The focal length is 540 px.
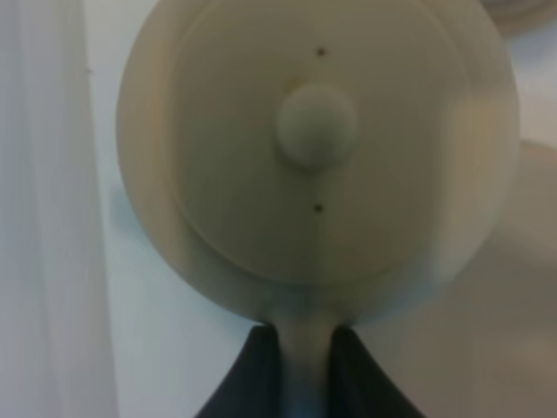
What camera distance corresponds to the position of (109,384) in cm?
31.7

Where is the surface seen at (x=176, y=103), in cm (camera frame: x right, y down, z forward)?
(-2.0, -2.0, 10.6)

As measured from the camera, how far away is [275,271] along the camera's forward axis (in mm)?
110

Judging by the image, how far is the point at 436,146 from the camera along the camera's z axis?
4.16 inches

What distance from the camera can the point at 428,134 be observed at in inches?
4.12

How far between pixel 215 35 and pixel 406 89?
0.04 m

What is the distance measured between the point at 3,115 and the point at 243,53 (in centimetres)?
20.8

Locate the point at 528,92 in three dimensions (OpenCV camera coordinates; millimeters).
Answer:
(81, -38, 176)

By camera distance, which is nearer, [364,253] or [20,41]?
[364,253]

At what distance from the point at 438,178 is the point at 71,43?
0.735ft

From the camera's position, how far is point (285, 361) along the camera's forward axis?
4.26 inches

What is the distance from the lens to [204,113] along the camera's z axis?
10.5 centimetres

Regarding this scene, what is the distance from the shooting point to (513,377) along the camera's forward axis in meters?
0.18

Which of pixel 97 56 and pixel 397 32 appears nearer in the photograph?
pixel 397 32

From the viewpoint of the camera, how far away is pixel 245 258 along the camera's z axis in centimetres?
11.0

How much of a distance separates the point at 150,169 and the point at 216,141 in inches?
0.65

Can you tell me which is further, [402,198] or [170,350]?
[170,350]

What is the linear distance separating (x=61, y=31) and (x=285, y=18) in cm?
20.7

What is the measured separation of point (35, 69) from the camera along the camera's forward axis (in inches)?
10.71

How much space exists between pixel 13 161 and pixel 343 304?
220mm

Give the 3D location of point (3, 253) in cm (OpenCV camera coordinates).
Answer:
(-13.8, 2.2, 27.9)
